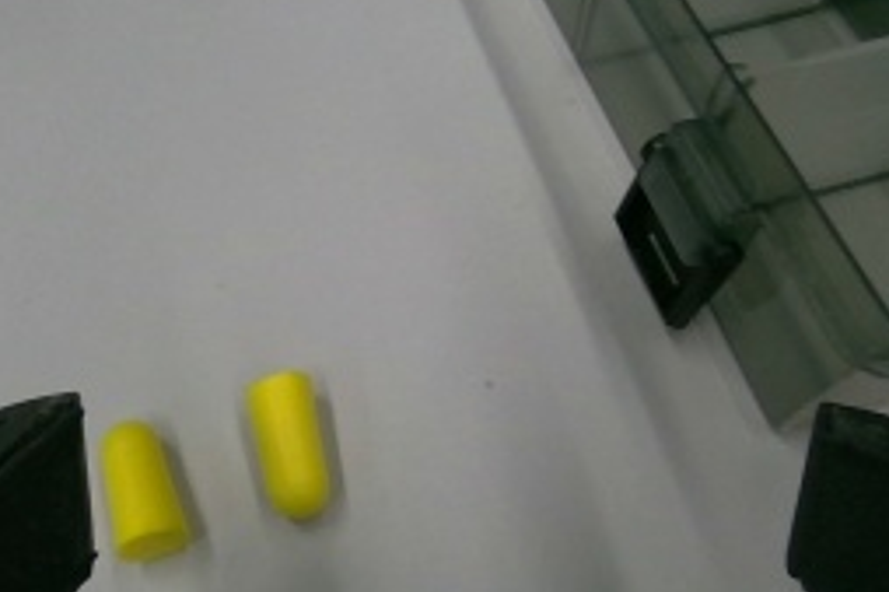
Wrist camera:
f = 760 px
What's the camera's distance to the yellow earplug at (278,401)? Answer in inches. The yellow earplug at (278,401) sits about 5.3 inches away.
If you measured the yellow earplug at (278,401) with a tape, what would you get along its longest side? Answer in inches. I'd say 1.0 inches.
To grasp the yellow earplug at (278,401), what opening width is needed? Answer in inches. I'd put it at 0.5 inches.
